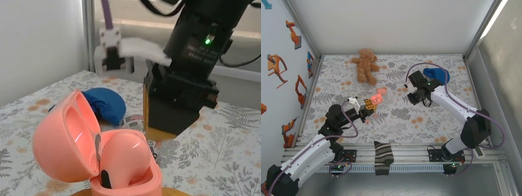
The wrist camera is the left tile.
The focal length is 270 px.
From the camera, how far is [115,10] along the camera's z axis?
919 mm

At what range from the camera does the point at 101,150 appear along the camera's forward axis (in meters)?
0.085

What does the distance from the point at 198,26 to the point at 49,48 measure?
0.670 meters

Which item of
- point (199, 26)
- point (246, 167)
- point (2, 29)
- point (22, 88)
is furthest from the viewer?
point (22, 88)

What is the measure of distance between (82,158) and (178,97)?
0.214 meters

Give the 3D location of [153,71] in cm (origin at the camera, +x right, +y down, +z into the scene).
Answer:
(2.5, -2.9, 28.8)

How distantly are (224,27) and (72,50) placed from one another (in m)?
0.740

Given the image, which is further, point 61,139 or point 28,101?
point 28,101

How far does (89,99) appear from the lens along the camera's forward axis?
61.8cm

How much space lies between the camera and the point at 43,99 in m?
0.735

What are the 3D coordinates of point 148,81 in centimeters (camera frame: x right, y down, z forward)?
(2.0, -1.8, 29.9)

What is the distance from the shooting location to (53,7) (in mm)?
815

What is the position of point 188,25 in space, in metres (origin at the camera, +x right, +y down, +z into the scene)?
(0.057, -0.071, 0.262)

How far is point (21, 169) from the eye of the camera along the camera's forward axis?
467 mm

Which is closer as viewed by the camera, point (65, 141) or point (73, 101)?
point (65, 141)

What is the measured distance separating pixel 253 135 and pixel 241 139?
34 millimetres

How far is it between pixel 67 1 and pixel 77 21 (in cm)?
7.8

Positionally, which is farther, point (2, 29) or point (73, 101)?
point (2, 29)

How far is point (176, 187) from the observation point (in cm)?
43.6

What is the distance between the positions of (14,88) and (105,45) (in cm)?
58.6

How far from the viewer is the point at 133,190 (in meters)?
0.069

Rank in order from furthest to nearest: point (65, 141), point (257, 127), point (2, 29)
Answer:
point (2, 29)
point (257, 127)
point (65, 141)

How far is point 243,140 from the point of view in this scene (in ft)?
1.843
